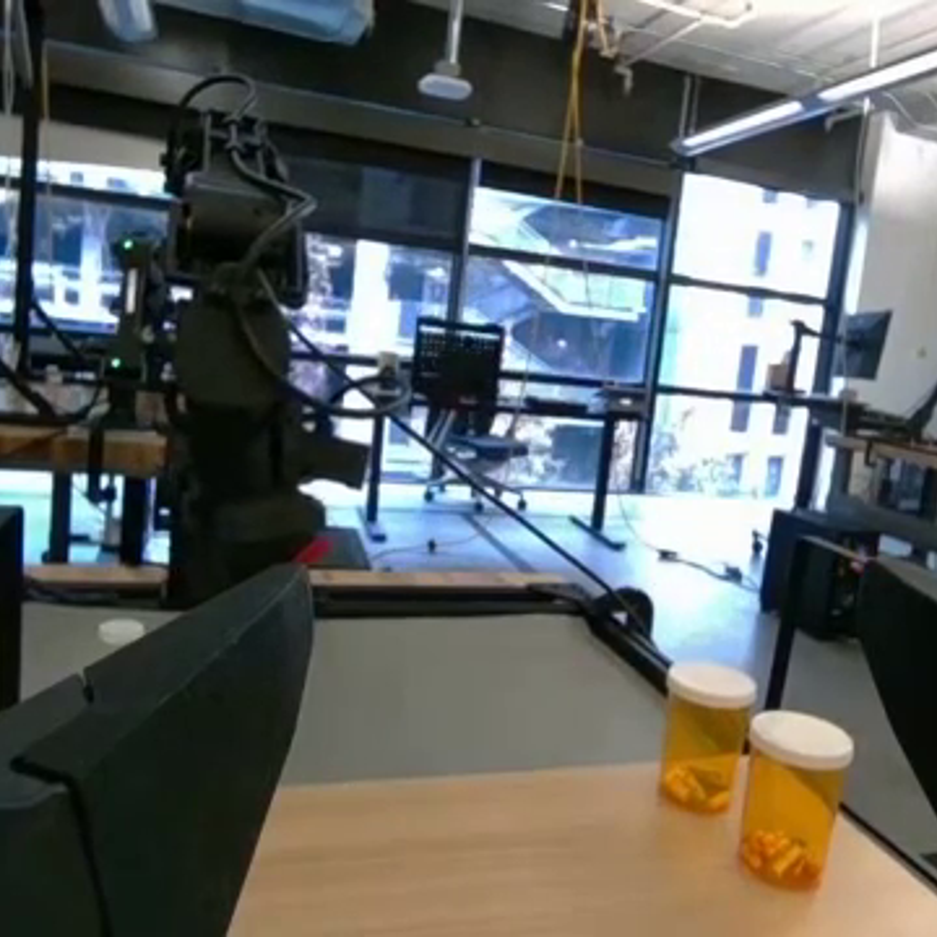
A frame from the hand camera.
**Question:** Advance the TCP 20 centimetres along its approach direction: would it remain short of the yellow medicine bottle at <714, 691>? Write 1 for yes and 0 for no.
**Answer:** 1

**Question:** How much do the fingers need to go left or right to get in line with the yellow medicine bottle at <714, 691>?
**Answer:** Maybe 8.3 centimetres to the right.

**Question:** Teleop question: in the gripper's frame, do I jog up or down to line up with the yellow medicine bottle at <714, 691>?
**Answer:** It's down.

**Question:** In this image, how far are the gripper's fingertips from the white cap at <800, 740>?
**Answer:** 32.0 centimetres.

